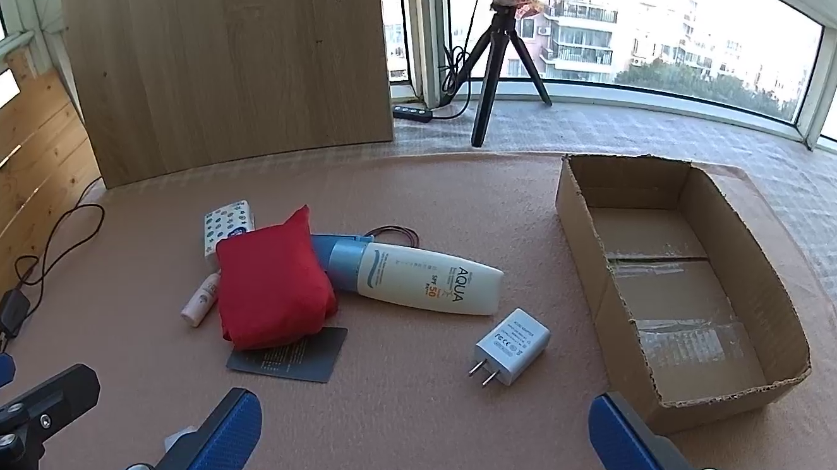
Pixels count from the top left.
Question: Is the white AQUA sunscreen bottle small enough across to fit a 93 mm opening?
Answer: yes

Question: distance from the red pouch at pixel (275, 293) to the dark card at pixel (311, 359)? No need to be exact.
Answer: about 59 mm

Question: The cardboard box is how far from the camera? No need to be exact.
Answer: about 274 mm

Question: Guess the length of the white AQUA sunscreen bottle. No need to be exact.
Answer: about 151 mm

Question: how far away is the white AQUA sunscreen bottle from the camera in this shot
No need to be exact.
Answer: about 312 mm

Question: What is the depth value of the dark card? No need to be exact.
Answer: about 296 mm

